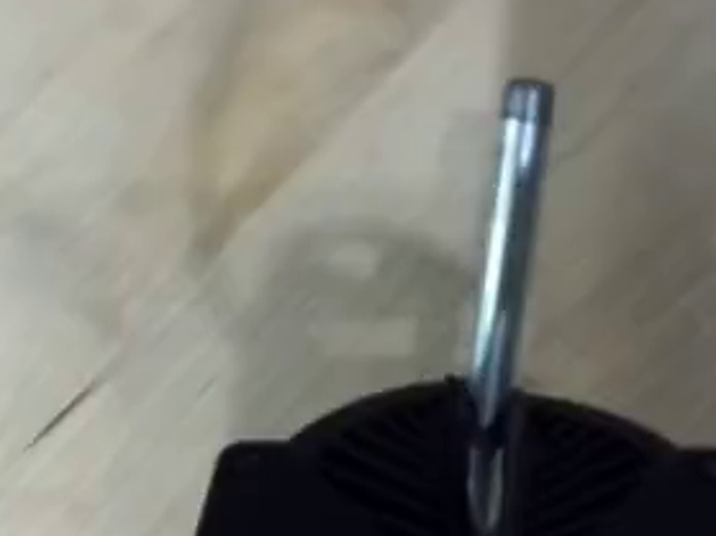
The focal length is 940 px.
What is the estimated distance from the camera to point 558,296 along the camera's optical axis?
0.241 m

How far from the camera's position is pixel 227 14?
0.243 metres

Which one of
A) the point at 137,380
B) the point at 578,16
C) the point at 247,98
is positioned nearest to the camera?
the point at 578,16

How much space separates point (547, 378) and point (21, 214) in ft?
0.485

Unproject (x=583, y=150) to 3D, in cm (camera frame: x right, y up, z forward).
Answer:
(5.6, 3.0, 23.2)

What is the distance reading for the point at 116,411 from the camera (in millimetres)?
274

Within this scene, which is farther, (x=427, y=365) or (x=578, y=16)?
(x=427, y=365)

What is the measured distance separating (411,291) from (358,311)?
1.6 cm

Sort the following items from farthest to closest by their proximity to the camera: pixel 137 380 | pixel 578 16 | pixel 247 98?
pixel 137 380, pixel 247 98, pixel 578 16

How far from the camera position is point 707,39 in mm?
220

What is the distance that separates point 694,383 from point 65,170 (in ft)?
0.576

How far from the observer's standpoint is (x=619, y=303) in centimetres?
23.8

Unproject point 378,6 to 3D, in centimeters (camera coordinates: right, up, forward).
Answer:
(0.6, 6.4, 23.5)

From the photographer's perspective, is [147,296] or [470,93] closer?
[470,93]

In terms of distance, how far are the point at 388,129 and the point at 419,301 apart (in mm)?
45

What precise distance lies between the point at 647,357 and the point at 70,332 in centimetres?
15.8

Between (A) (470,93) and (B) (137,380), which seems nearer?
(A) (470,93)

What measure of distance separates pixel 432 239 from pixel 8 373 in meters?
0.127

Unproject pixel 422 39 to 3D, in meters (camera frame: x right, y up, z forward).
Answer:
(0.016, 0.056, 0.235)

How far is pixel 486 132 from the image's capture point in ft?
0.775

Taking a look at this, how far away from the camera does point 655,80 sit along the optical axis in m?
0.225

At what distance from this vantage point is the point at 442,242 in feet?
0.803

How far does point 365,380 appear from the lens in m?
0.257
